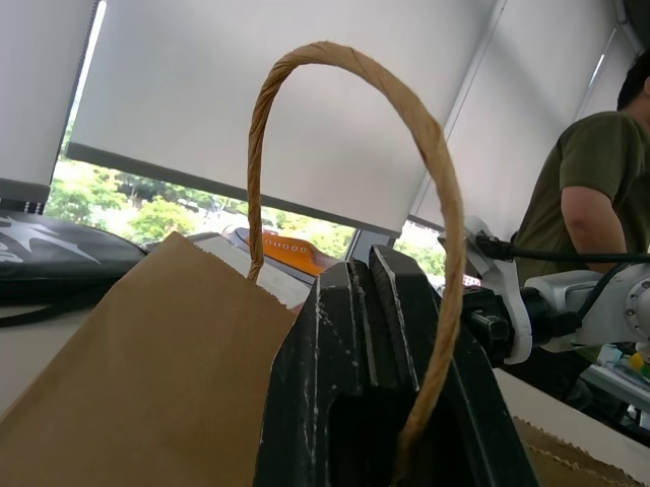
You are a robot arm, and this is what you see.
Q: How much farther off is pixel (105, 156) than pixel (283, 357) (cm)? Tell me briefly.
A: My estimate is 55.4cm.
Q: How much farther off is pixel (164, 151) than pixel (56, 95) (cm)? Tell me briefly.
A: My estimate is 15.5cm.
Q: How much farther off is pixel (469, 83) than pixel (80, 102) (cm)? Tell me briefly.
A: My estimate is 69.9cm.
